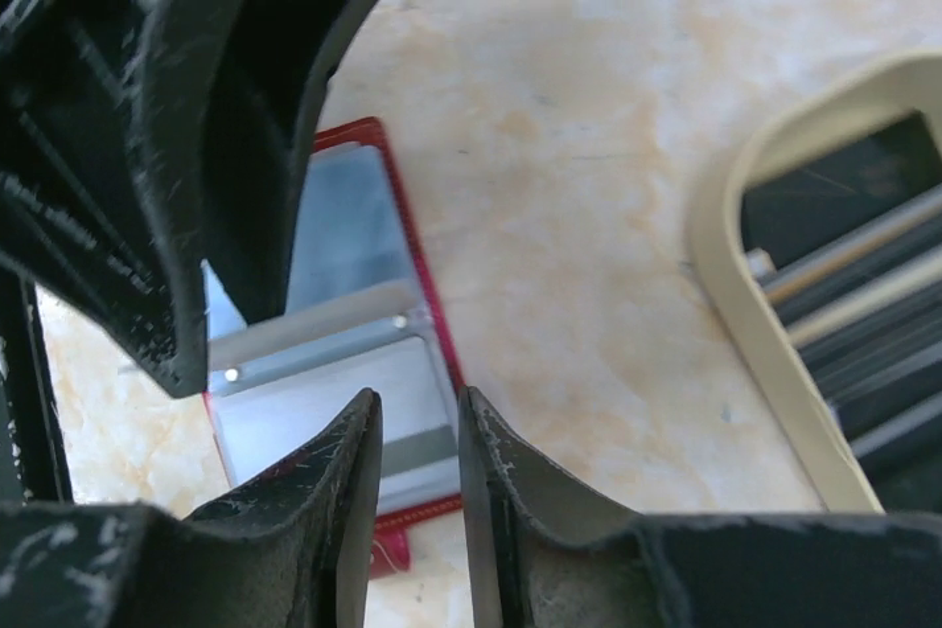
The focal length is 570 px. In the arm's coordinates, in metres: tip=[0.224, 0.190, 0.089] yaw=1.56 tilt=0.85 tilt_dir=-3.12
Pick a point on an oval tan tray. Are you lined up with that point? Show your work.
Oval tan tray: at (938, 82)
Going straight down, the gripper lands at: (429, 372)
Gap right in the image ≈ 0.166 m
Gap up in the image ≈ 0.098 m
Image right, in the arm's axes = (cos(yaw), sin(yaw)) = (cos(1.56), sin(1.56)) = (0.011, 1.000)
Image up, in the arm's axes = (-sin(yaw), cos(yaw)) = (-1.000, 0.011)
Move = gap right * image right + gap up * image up = 0.166 * (0.011, 1.000) + 0.098 * (-1.000, 0.011) = (-0.096, 0.167) m
New position = tip + move = (0.224, 0.190) + (-0.096, 0.167) = (0.128, 0.357) m
Distance to move = sqrt((-0.096)^2 + 0.167^2) = 0.193 m
Lined up (within 0.02 m)? 0.193 >= 0.02, so no
